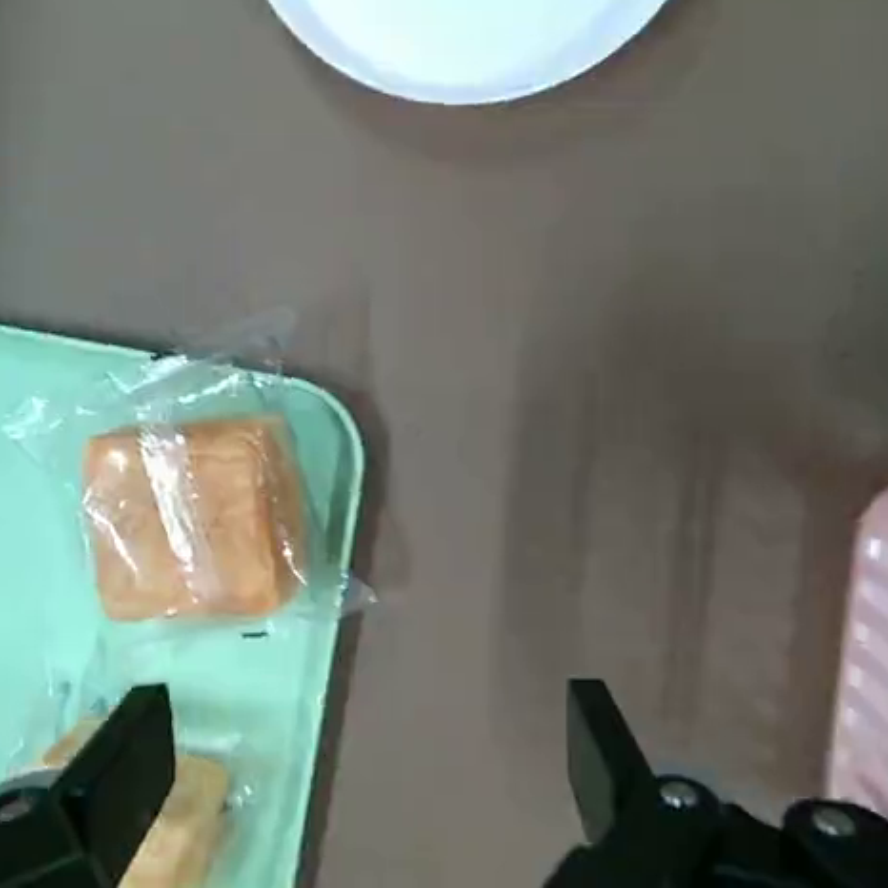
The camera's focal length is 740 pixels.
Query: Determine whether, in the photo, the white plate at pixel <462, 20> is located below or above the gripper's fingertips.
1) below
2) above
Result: 2
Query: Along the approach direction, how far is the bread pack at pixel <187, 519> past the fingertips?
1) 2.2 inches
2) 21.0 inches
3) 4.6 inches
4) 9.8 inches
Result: 3
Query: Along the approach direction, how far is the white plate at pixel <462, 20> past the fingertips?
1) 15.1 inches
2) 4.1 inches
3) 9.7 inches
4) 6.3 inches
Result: 4
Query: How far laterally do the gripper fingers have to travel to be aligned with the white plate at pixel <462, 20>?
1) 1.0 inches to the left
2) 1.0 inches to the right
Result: 2
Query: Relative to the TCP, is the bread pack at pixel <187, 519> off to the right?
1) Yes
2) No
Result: 2
